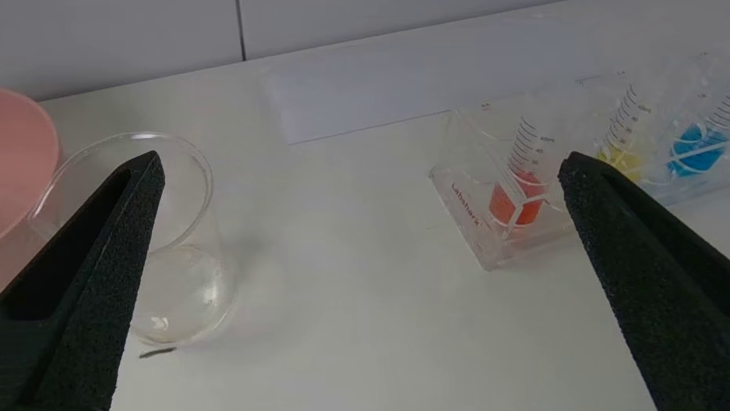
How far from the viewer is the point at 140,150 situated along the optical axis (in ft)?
0.842

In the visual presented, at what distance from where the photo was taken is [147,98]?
0.415 meters

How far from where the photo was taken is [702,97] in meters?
0.344

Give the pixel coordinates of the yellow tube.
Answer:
(622, 155)

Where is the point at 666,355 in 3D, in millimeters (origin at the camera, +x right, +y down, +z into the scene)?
(49, 24, 87)

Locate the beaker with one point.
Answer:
(178,274)

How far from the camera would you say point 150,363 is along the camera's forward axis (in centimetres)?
29.4

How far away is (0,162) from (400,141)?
0.297 m

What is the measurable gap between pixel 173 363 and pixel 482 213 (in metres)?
0.223

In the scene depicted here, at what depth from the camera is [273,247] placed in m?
0.346

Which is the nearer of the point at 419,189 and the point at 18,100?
the point at 18,100

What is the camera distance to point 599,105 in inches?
17.47

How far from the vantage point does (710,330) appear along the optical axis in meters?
0.077

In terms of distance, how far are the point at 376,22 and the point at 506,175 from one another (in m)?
0.255

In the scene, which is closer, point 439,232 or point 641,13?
point 439,232

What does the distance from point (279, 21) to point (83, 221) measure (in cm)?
39.1

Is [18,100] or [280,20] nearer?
[18,100]

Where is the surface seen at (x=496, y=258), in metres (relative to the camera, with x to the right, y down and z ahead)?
(0.086, 0.035, 0.345)

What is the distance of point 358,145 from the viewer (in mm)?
405

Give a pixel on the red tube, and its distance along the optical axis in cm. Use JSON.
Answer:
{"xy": [516, 192], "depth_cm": 29.3}
